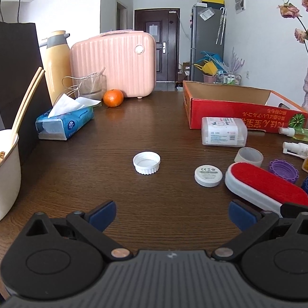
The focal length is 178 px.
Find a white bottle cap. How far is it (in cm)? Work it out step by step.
Position in the image: (147, 162)
Endpoints: (133, 163), (160, 163)
Apparent size = 160 - 133 = 27 px
Real size ~ 4.0 cm
Depth = focal length * real size / apparent size = 178 * 4.0 / 27 = 26.4 cm
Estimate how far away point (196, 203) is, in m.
0.218
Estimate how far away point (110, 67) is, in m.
0.505
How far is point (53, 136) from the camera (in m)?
0.340
